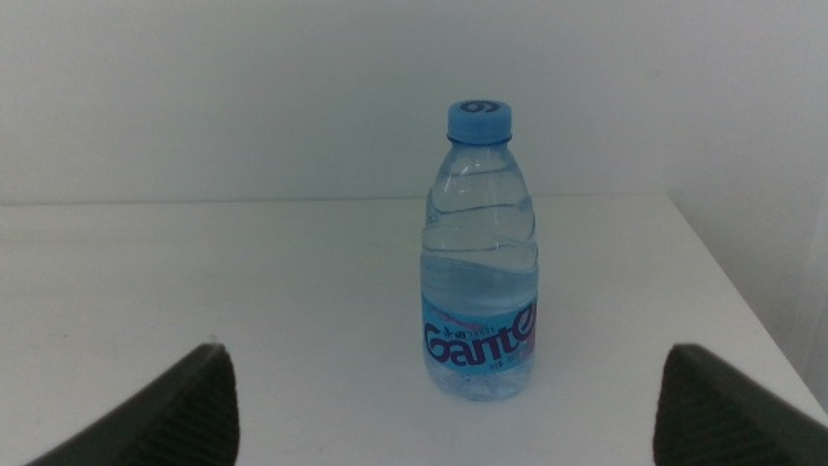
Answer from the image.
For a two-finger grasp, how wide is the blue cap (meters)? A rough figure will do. I'd put it at 0.03m.
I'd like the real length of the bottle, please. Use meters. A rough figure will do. It measures roughly 0.16m.
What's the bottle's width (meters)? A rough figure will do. About 0.06m, judging by the image.
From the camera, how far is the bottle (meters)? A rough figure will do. 0.35m.
